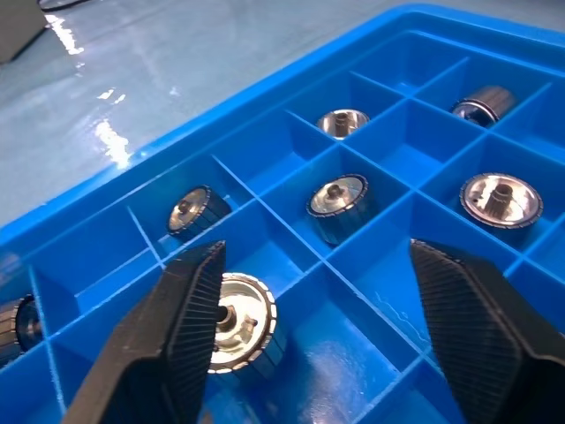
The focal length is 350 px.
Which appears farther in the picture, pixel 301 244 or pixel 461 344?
pixel 301 244

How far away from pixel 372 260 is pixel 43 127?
13.70 inches

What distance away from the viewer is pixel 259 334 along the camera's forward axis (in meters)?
0.127

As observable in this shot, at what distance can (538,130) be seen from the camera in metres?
0.193

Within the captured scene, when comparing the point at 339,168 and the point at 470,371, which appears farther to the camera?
the point at 339,168

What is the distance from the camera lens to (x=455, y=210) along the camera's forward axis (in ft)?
0.563

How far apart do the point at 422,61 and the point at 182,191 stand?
0.580 ft

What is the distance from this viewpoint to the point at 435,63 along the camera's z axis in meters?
0.224

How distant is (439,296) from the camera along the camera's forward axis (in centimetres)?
8.5

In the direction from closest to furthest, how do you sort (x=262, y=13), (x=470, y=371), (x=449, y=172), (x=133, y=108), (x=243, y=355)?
(x=470, y=371), (x=243, y=355), (x=449, y=172), (x=133, y=108), (x=262, y=13)

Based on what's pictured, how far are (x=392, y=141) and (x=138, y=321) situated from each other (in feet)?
0.596

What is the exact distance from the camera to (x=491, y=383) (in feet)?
0.215

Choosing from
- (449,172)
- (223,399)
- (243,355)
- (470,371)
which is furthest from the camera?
(449,172)

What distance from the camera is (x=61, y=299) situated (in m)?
0.171

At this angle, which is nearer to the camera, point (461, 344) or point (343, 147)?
point (461, 344)

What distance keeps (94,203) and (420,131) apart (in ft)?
0.593

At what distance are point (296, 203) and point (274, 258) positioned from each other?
0.103 ft

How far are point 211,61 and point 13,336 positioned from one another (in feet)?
0.981

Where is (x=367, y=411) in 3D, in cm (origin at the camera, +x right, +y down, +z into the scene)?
(2.8, 6.3, 10.9)

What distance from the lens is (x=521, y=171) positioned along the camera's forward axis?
6.58 inches

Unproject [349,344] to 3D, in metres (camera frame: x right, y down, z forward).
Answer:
(0.031, 0.057, 0.150)

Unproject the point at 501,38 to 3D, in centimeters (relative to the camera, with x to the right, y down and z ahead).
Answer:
(12.5, -9.6, 19.1)

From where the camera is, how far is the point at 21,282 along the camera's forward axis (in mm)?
164
